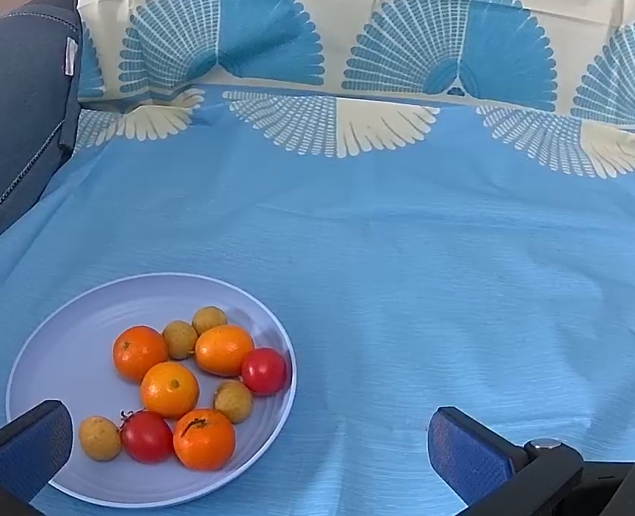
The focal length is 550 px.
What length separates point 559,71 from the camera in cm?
61.9

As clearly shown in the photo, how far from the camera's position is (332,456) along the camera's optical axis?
1.052 ft

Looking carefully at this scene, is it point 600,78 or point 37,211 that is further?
point 600,78

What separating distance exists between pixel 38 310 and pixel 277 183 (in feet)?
0.85

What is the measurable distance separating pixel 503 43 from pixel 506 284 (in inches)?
13.37

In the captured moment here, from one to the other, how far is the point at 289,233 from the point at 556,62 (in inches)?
16.37

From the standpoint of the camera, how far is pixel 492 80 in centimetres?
63.6

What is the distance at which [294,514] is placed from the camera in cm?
29.1

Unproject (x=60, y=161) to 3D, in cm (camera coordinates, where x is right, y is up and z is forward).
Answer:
(-31.1, 12.1, 61.6)

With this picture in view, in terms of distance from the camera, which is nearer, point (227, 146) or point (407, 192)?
point (407, 192)

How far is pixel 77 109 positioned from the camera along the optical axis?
2.103ft

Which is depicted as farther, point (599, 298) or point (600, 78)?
point (600, 78)

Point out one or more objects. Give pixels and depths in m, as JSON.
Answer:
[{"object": "pale blue plate", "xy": [65, 368], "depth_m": 0.358}, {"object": "blue cloth", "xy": [477, 287], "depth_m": 0.435}]

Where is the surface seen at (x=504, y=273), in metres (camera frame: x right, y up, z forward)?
(0.158, -0.012, 0.445)

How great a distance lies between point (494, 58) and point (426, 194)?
23.8 cm

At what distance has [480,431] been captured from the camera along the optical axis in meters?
0.11

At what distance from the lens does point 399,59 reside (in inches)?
24.85

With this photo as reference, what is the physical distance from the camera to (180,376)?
330 millimetres
